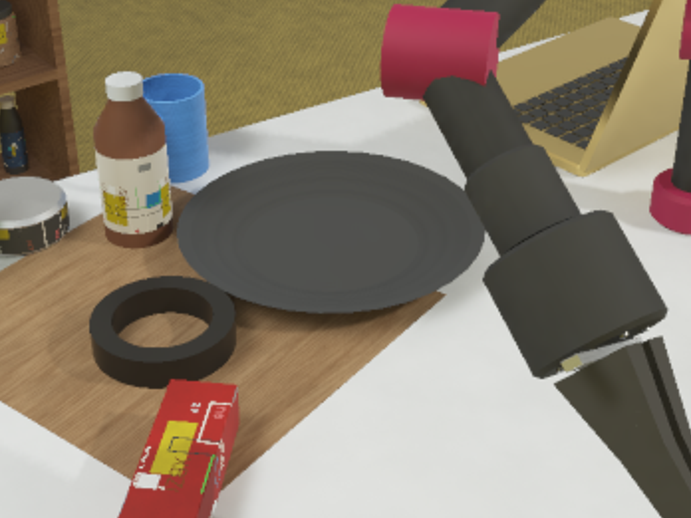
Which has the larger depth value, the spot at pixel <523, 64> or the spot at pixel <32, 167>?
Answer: The spot at pixel <32, 167>.
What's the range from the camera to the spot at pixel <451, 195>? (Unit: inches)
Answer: 41.1 inches.
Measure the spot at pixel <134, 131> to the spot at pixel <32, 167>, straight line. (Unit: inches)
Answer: 51.5 inches.
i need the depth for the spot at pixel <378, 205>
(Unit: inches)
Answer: 41.7 inches.
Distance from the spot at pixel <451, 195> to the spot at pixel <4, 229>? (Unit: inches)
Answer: 15.1 inches.
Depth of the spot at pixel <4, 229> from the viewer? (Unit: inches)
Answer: 38.5 inches.
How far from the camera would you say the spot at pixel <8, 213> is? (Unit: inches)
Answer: 39.0 inches.
